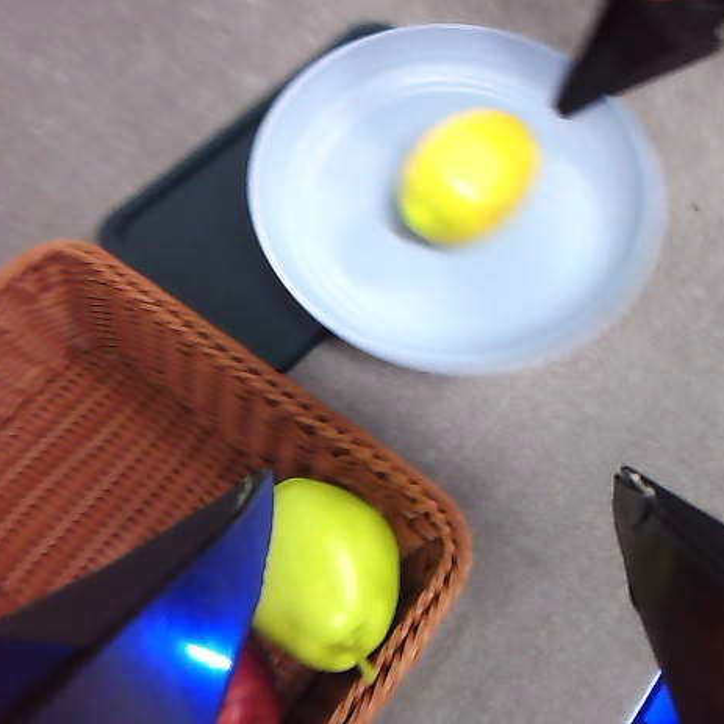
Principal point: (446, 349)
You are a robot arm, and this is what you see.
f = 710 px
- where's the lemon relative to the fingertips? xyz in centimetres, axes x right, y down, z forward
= (1.3, -12.4, 25.1)
